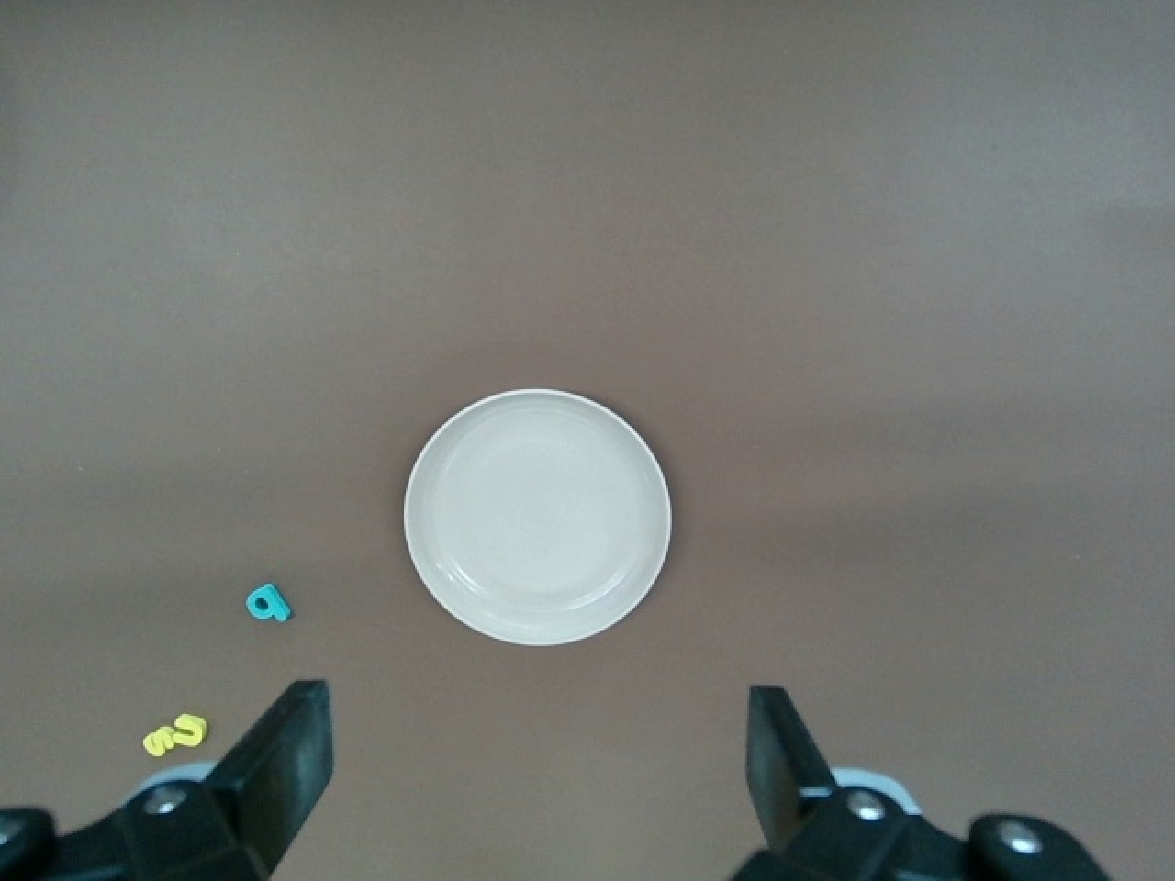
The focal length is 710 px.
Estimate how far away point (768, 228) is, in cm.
50.7
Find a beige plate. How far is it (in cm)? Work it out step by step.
Pixel: (540, 516)
Edge pixels: (404, 517), (671, 517)
Size in pixels = 671 − 404 = 267 px
Physical size ≈ 19.9 cm
Depth = focal length × physical size ÷ size in pixels = 710 × 19.9 ÷ 267 = 52.9 cm
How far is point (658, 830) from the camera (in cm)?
60.8
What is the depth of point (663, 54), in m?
0.49
